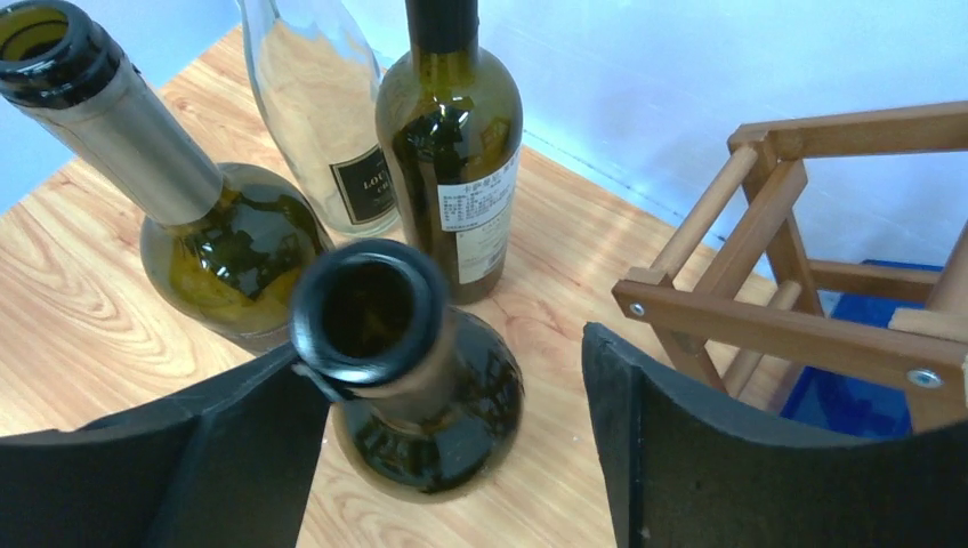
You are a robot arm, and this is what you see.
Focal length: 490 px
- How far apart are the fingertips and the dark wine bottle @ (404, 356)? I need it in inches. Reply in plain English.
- From the end effector fingertips to the dark wine bottle @ (404, 356) it is 2.4 in.
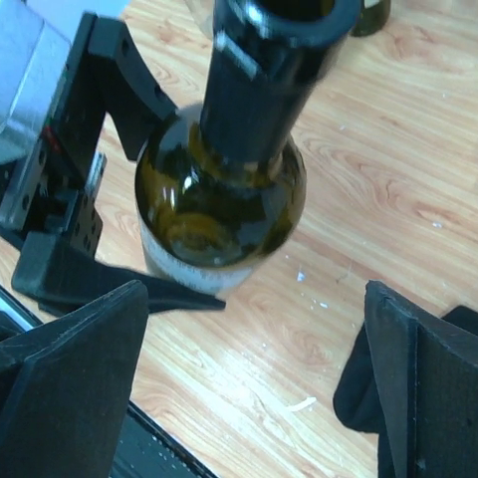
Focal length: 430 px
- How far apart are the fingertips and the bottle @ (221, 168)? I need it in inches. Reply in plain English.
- From the end effector fingertips to the bottle @ (221, 168) it is 1.7 in.
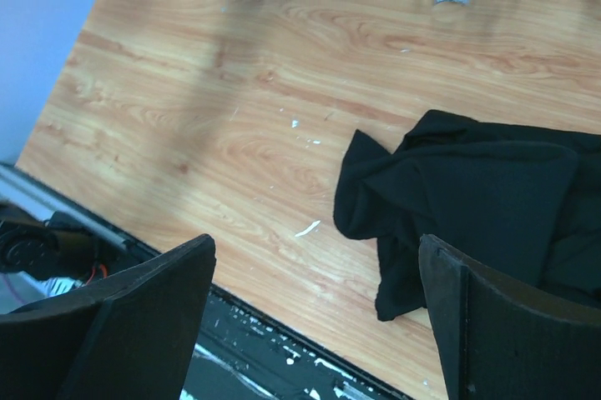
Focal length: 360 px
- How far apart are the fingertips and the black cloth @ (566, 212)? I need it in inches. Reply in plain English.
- From the end effector fingertips to the black cloth @ (566, 212) it is 8.8 in.
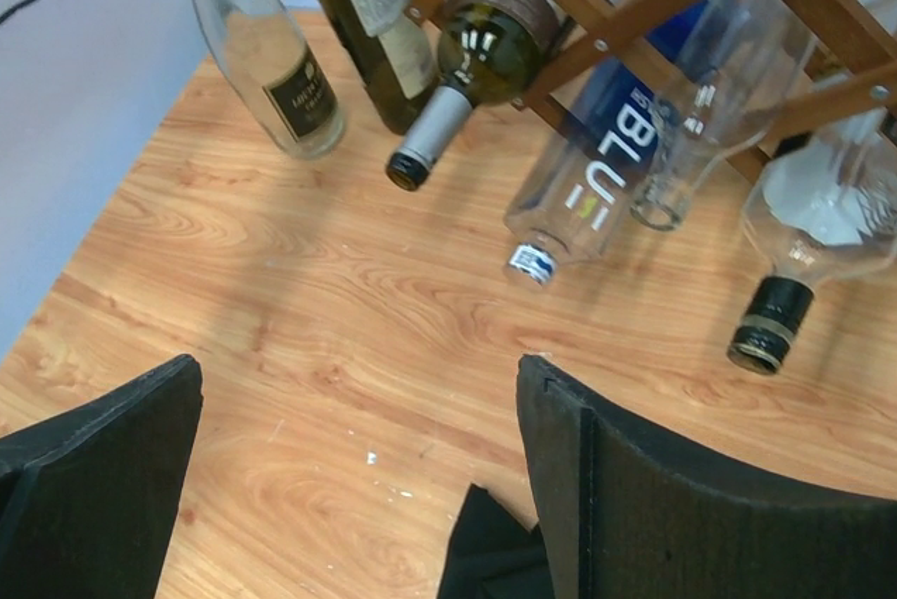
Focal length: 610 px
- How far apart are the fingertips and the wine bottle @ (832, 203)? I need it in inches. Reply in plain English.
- From the end effector fingertips to the wine bottle @ (832, 203) it is 13.0 in.
